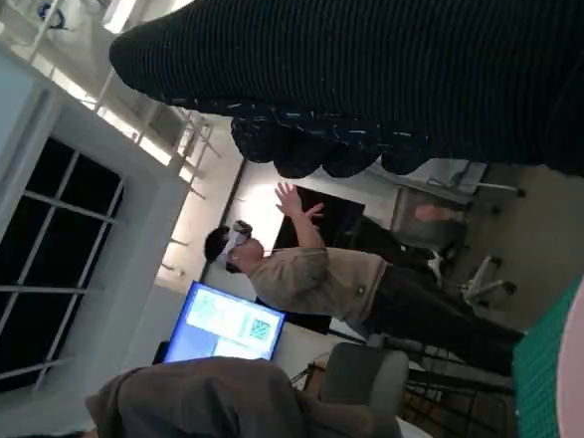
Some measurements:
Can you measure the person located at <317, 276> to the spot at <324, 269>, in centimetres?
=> Around 3.9 cm, point to point.
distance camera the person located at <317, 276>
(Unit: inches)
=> 59.9 in, roughly.
